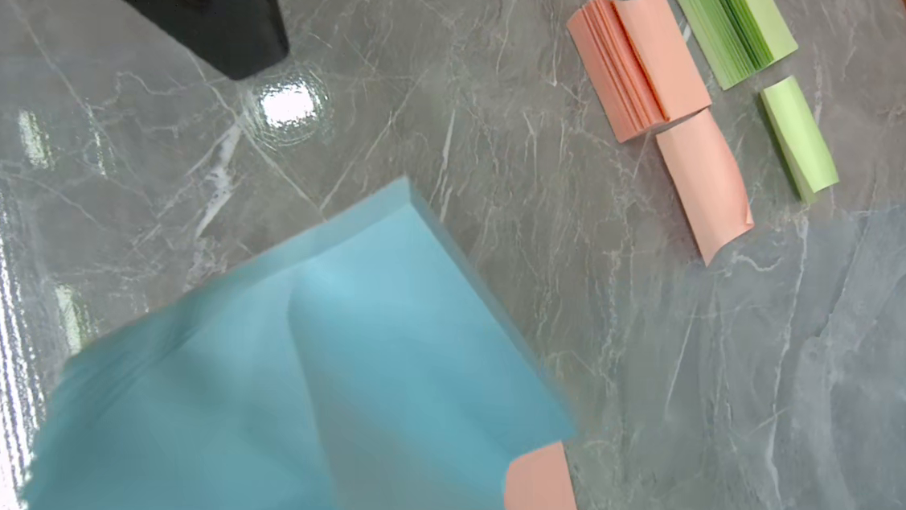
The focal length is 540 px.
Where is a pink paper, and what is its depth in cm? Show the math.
Position in the image: (698, 158)
Edges: (684, 121), (731, 240)
Apparent size = sqrt((731 - 684)^2 + (240 - 121)^2) = 128 px
Real size ≈ 7.6 cm
Distance from the camera = focal length * real size / apparent size = 540 * 7.6 / 128 = 32.1 cm
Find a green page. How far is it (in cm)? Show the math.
Position in the image: (785, 104)
Edges: (777, 84), (820, 189)
Apparent size = sqrt((820 - 777)^2 + (189 - 84)^2) = 113 px
Real size ≈ 7.4 cm
Distance from the camera = focal length * real size / apparent size = 540 * 7.4 / 113 = 35.4 cm
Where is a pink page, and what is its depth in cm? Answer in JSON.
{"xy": [645, 14], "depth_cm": 34.2}
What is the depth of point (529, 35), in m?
0.32
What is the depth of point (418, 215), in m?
0.09
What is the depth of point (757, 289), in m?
0.34
